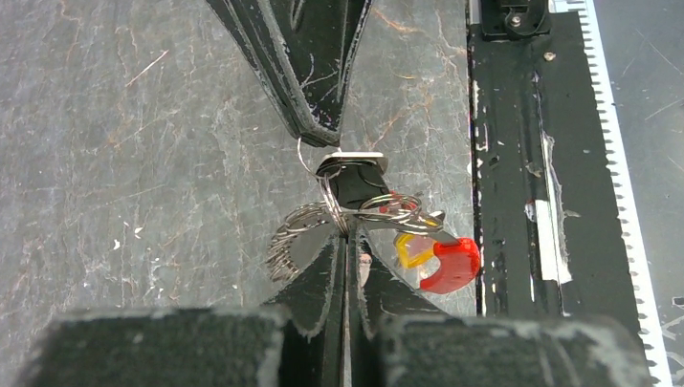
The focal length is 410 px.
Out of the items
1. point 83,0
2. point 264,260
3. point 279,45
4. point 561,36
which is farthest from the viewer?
point 83,0

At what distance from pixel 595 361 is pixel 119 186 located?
1.630 feet

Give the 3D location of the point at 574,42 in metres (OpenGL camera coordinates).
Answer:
(0.238, 0.155, -0.410)

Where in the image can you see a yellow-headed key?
[409, 252]

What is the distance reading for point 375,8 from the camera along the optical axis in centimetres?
48.5

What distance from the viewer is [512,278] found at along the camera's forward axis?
0.336m

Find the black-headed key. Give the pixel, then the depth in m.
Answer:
[358,182], 0.149 m

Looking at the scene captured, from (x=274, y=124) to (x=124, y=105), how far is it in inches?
7.85

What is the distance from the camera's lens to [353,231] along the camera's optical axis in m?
0.135

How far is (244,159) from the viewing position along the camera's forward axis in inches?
17.12

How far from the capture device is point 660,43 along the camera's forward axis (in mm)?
391

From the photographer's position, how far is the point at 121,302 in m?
0.398

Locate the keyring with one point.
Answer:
(302, 230)

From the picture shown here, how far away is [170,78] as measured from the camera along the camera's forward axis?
0.503 metres

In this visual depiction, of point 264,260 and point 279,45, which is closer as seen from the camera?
point 279,45

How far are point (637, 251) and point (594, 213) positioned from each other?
42 mm

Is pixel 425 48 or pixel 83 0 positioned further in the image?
pixel 83 0

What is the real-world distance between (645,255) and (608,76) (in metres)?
0.177

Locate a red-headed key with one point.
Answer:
(452, 264)

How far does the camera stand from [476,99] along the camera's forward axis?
1.341 feet

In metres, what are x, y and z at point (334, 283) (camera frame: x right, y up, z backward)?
(-0.002, -0.020, -0.093)
